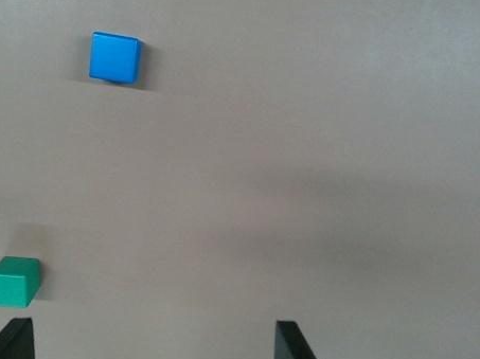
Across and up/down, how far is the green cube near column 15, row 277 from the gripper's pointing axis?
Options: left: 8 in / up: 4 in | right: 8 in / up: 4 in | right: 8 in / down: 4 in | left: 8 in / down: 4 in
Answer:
left: 8 in / down: 4 in
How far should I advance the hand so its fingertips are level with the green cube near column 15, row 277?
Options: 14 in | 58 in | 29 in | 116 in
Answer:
14 in
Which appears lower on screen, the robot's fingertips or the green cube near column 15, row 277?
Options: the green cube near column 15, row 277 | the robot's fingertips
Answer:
the robot's fingertips
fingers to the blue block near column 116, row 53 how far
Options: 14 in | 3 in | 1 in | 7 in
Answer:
14 in
